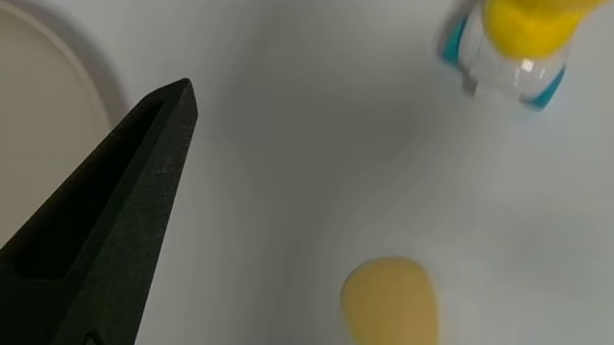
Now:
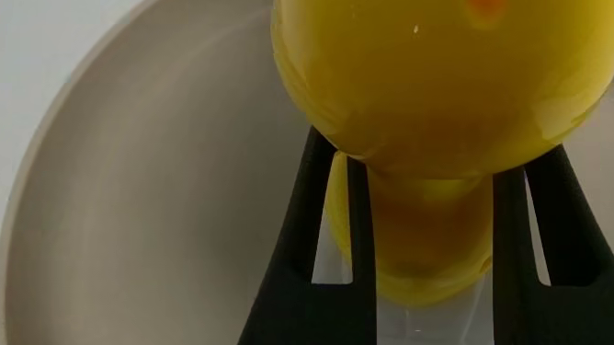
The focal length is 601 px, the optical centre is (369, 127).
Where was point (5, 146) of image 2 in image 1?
out of view
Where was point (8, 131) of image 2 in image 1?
out of view
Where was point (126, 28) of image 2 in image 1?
out of view
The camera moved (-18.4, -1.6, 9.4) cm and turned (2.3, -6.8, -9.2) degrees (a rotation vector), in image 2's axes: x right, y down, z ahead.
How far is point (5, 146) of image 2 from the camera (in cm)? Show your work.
In image 1: out of view, so can't triangulate
Depth by eye ≈ 22.7 cm
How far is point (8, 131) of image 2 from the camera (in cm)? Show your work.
In image 1: out of view, so can't triangulate
Depth by eye ≈ 22.9 cm
